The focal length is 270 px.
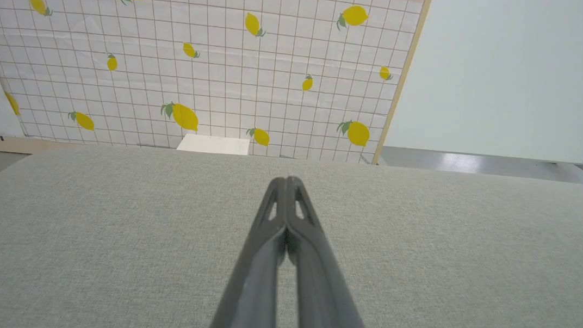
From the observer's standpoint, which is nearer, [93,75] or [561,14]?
[93,75]

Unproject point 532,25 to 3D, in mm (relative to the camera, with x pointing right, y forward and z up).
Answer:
(874, 968, 503)

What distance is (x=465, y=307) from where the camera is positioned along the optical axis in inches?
8.99

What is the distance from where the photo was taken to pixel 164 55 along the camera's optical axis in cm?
77.1

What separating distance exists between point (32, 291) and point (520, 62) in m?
1.458

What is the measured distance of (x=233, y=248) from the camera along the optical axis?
0.247 meters

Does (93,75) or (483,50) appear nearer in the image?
(93,75)

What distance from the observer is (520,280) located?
262mm

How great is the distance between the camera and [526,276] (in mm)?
266

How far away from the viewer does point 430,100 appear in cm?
109.8

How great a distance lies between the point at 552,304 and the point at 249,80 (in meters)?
0.801

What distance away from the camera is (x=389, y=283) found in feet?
0.787

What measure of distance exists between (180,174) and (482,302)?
0.352 metres

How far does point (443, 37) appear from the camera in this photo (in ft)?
3.193

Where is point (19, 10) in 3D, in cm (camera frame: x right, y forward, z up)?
(-76.7, 66.4, 43.5)

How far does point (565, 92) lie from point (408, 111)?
0.666 m

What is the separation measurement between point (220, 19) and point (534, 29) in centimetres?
111.5

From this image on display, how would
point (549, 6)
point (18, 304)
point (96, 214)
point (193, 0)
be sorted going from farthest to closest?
point (549, 6), point (193, 0), point (96, 214), point (18, 304)

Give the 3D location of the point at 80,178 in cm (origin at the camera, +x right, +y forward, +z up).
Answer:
(-26.8, 31.5, -1.8)

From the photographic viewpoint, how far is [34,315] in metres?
0.167

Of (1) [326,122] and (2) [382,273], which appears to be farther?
(1) [326,122]

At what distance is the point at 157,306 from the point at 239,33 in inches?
29.46

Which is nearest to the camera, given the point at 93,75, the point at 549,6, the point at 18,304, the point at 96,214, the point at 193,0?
the point at 18,304
